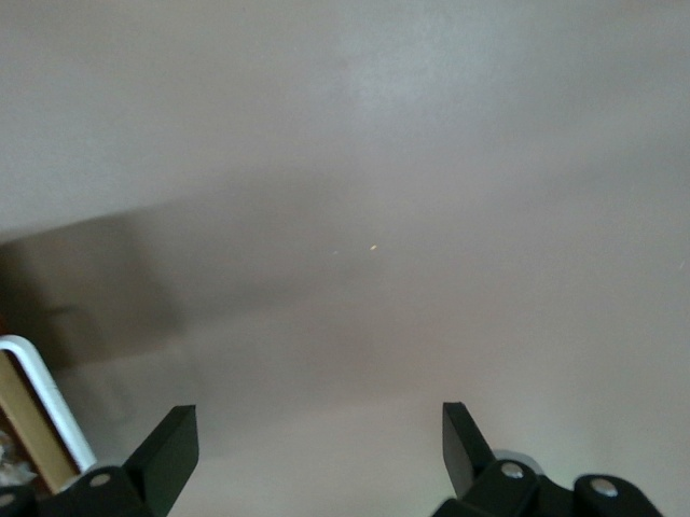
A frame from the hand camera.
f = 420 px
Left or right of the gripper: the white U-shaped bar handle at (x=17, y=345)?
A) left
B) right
A
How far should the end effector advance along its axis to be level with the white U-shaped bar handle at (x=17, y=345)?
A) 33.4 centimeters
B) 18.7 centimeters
B
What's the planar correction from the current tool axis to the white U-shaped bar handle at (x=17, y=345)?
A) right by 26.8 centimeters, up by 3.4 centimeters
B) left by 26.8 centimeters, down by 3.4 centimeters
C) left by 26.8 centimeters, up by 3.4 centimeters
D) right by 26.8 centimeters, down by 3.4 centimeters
B
